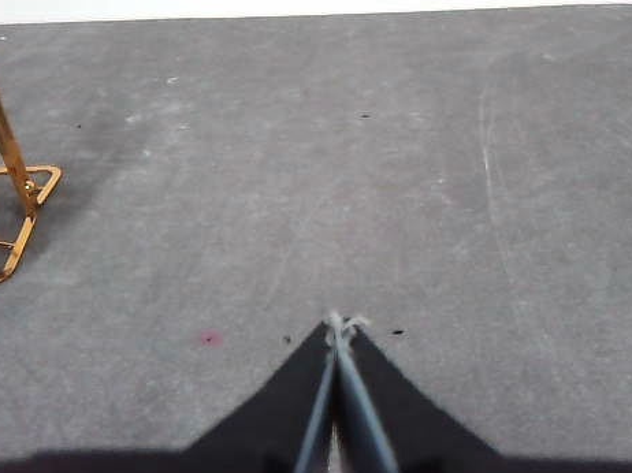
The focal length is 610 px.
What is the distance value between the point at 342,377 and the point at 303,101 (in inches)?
16.72

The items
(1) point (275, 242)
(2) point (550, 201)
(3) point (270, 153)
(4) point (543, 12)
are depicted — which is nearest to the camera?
(1) point (275, 242)

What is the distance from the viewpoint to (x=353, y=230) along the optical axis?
359 mm

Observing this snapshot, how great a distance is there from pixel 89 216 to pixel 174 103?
0.169 metres

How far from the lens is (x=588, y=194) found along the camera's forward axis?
1.248 feet

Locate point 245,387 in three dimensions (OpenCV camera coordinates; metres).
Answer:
(-0.030, 0.065, 0.269)

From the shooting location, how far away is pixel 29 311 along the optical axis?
12.32 inches

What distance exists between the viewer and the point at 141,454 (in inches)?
2.32

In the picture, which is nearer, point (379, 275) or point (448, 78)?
point (379, 275)

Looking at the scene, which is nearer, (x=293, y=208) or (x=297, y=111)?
(x=293, y=208)

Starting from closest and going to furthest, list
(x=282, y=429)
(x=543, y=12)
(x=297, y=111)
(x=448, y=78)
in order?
1. (x=282, y=429)
2. (x=297, y=111)
3. (x=448, y=78)
4. (x=543, y=12)

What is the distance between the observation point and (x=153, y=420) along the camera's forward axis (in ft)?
0.845

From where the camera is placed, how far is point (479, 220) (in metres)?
0.362

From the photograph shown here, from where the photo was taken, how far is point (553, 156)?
42.1cm

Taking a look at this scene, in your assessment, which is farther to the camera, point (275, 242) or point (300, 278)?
point (275, 242)

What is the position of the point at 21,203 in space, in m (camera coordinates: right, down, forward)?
(-0.173, -0.020, 0.371)

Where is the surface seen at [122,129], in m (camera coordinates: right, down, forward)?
(-0.147, -0.082, 0.476)

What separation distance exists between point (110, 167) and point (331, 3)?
1.300ft

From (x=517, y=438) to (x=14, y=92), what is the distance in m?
0.495

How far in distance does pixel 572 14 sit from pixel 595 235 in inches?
17.56

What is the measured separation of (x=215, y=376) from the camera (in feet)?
0.901

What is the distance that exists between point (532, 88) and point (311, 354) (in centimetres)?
47.2

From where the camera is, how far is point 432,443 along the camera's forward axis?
0.082m
